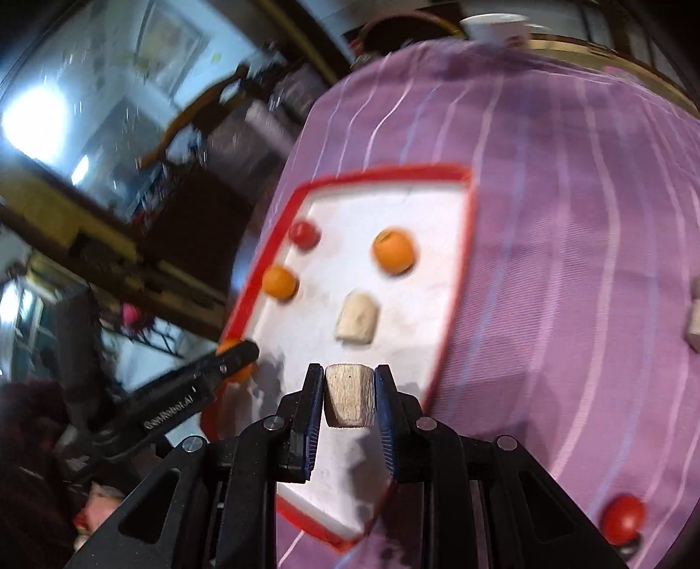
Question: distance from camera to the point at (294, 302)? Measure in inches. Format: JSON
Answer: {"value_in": 10}

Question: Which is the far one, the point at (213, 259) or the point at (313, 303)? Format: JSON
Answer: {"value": "point at (213, 259)"}

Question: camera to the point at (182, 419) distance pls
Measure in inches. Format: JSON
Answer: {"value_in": 5}

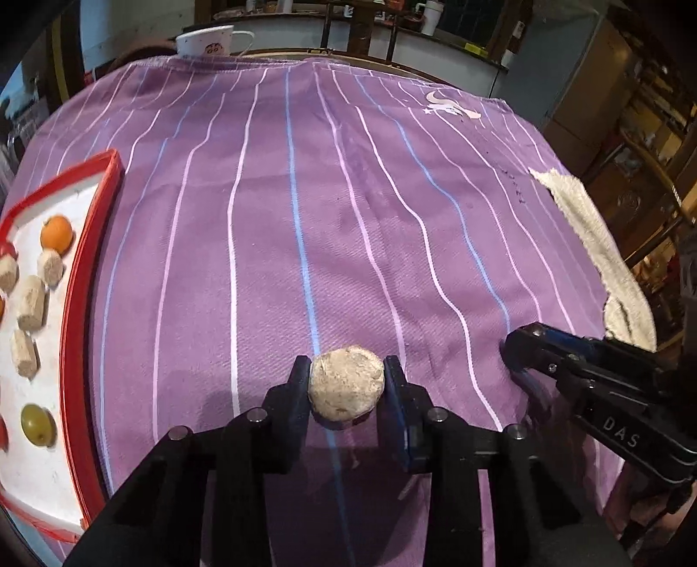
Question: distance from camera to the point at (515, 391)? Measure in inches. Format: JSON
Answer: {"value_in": 5}

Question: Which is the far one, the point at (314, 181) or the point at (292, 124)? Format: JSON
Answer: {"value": "point at (292, 124)"}

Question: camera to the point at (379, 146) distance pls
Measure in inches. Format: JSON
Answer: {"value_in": 9}

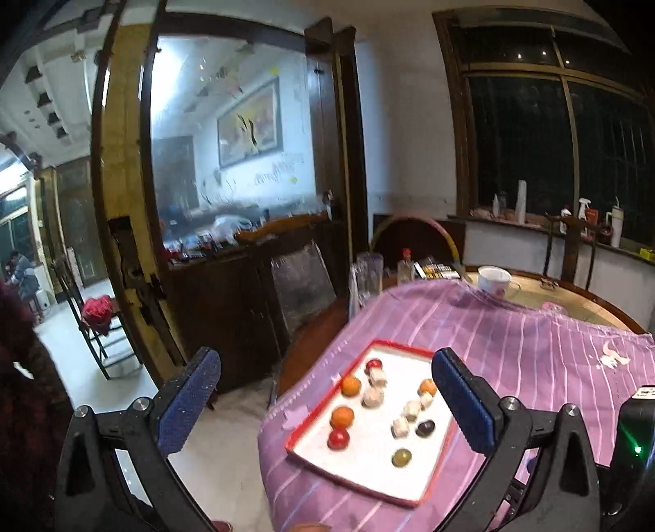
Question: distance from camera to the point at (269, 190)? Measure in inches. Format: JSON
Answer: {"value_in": 56}

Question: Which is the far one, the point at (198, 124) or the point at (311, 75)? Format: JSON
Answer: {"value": "point at (311, 75)"}

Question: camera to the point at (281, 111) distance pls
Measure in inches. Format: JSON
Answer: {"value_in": 53}

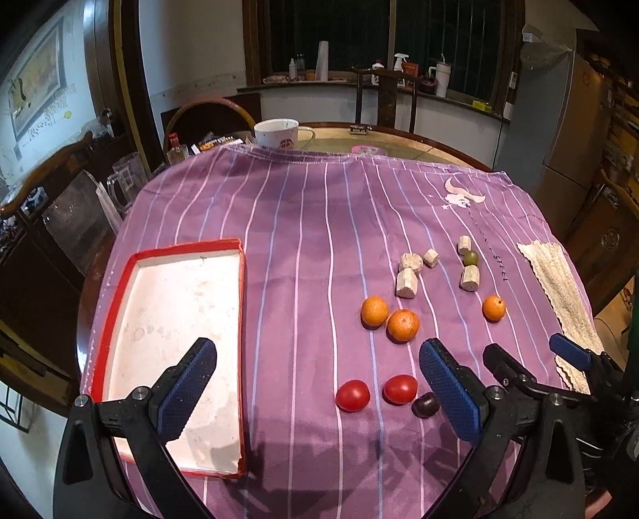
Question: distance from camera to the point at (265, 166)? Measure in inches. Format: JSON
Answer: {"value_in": 20}

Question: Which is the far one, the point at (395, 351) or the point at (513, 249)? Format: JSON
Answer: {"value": "point at (513, 249)"}

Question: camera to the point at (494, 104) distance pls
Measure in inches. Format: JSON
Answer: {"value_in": 46}

